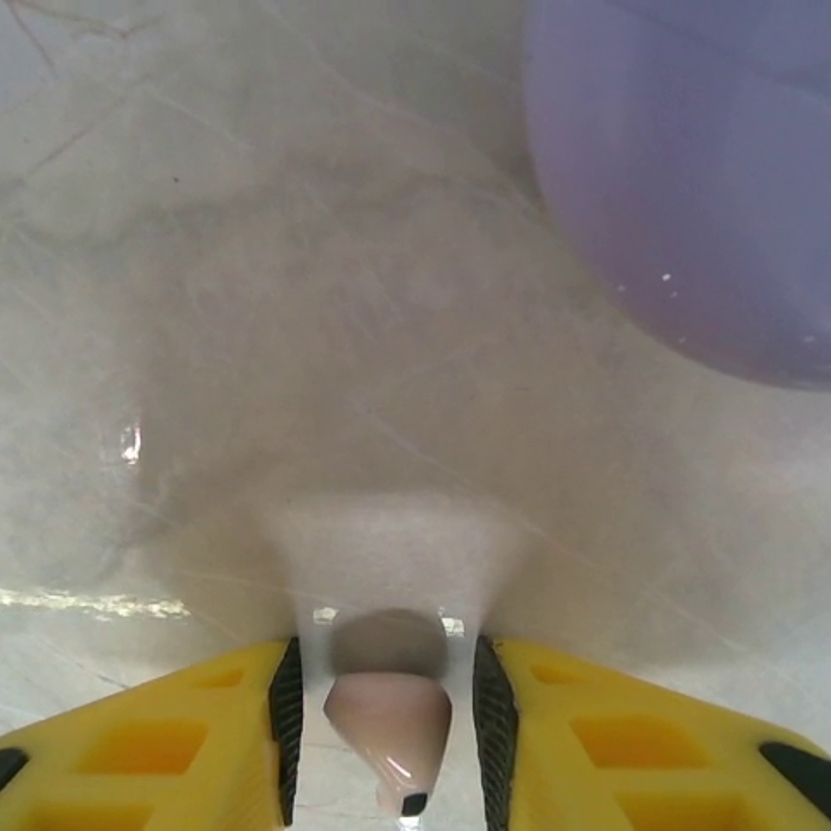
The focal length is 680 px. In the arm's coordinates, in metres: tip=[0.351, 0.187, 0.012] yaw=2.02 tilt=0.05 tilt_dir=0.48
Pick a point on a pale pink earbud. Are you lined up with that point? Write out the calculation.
Pale pink earbud: pixel (388, 717)
Going straight down, the gripper lands at: (387, 674)
Gap right in the image ≈ 0.000 m
Gap up in the image ≈ 0.001 m
Image right, in the arm's axes = (cos(yaw), sin(yaw)) = (cos(2.02), sin(2.02)) = (-0.434, 0.901)
Image up, in the arm's axes = (-sin(yaw), cos(yaw)) = (-0.901, -0.434)
Move = gap right × image right + gap up × image up = 0.000 × (-0.434, 0.901) + 0.001 × (-0.901, -0.434) = (-0.001, 0.000) m
Target = tip + move = (0.351, 0.187) + (-0.001, 0.000) = (0.350, 0.187) m
Length of the move = √((-0.001)² + 0.000²) = 0.001 m
Lined up (within 0.02 m)? 0.001 < 0.02, so yes
